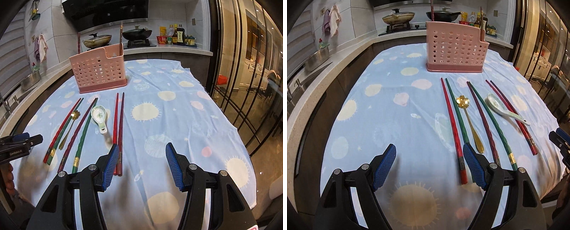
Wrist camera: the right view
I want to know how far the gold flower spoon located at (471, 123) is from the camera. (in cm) 18.3 cm
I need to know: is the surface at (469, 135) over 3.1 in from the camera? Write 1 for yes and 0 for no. 1
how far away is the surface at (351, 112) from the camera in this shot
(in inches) 7.9 in
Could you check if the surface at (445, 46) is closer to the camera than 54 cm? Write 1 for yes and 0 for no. 1
